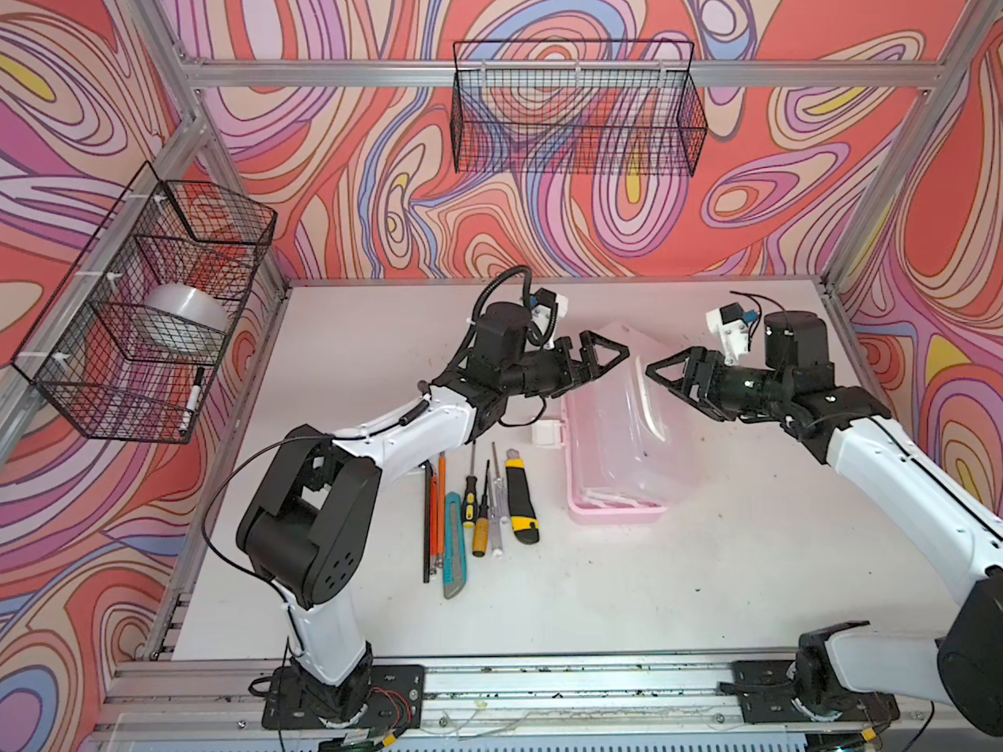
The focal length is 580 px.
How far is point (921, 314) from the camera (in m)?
1.00
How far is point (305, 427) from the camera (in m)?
0.52
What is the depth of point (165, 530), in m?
0.89
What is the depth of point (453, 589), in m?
0.83
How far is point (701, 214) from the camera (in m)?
1.17
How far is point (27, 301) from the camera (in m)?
0.66
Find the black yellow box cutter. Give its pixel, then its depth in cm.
(526, 525), 88.7 cm
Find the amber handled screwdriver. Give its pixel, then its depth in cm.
(480, 537), 86.6 cm
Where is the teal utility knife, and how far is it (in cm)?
(454, 571), 83.9 cm
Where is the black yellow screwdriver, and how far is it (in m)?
(469, 503), 0.897 m
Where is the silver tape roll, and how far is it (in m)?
(192, 301), 0.751 m
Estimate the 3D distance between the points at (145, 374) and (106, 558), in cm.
24.9
